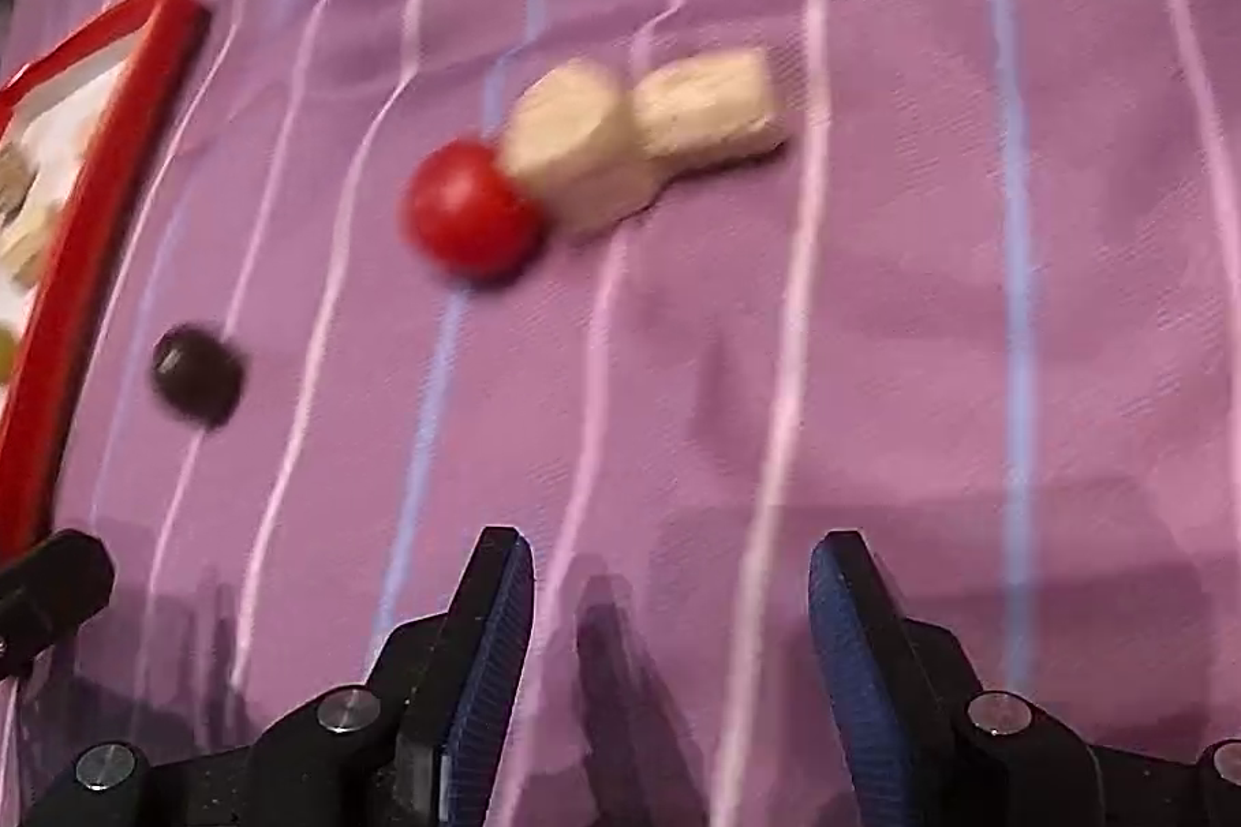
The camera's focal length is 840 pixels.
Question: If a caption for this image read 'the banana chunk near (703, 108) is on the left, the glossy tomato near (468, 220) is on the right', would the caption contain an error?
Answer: yes

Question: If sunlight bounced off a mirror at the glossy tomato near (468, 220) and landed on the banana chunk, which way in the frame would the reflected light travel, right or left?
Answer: right

